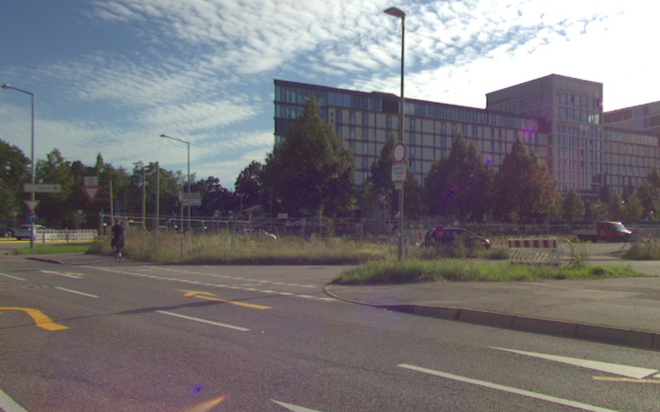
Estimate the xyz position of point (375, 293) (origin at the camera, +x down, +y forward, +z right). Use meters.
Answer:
(1.87, 13.01, 1.02)

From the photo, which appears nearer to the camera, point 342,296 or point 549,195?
point 342,296

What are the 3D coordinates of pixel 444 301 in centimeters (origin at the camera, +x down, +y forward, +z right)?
(169, 1066, 211)

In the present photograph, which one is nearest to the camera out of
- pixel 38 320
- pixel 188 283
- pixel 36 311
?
pixel 38 320

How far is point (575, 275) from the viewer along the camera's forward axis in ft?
54.6

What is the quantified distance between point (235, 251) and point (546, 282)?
16168mm

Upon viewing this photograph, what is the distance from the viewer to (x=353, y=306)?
1103cm

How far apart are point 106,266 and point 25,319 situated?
646 inches

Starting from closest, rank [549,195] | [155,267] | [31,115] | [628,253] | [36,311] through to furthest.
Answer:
[36,311]
[155,267]
[628,253]
[31,115]
[549,195]

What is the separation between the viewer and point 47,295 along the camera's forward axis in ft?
45.7

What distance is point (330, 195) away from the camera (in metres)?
60.3

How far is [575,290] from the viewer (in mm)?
12415

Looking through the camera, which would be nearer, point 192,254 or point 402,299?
point 402,299

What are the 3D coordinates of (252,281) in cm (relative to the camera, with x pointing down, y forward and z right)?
(223, 1842, -229)

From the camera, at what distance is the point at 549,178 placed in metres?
73.5

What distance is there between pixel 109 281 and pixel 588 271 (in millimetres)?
14239

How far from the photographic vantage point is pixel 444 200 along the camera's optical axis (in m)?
69.1

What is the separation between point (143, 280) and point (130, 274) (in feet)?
9.37

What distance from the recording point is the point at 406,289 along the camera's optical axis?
13.6 metres

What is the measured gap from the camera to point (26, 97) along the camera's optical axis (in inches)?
1575

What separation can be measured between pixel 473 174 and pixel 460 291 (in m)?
58.0

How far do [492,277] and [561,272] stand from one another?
2520 millimetres

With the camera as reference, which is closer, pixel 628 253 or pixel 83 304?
pixel 83 304
